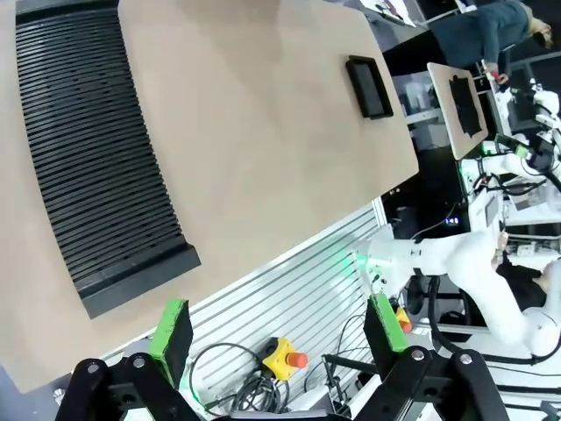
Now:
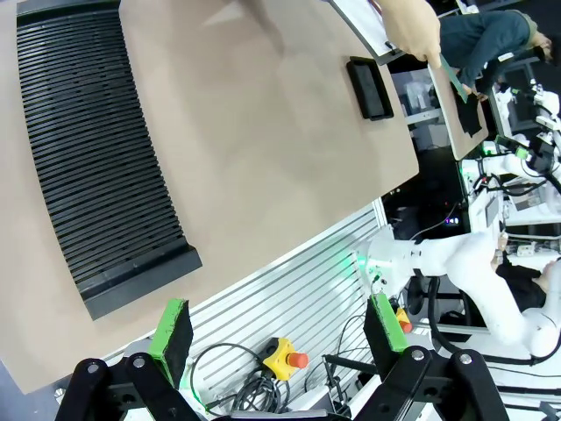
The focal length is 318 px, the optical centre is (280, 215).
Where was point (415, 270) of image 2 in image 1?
[415, 269]
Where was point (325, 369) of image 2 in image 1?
[325, 369]
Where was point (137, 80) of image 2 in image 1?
[135, 78]
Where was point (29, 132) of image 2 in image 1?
[28, 130]
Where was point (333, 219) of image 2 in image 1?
[333, 218]
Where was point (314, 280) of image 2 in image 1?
[313, 279]
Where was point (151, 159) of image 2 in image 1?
[149, 157]
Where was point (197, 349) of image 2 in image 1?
[196, 349]
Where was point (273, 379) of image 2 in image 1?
[273, 379]
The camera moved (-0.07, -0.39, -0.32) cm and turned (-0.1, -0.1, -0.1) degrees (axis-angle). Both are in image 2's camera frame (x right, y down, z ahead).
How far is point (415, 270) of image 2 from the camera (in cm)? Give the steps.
Match in image 1: (415, 269)
Lens distortion: too large to triangulate
Estimated depth ~ 93.0 cm
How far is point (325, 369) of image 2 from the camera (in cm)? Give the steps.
Match in image 1: (325, 369)
Lens distortion: too large to triangulate
Estimated depth ~ 87.6 cm
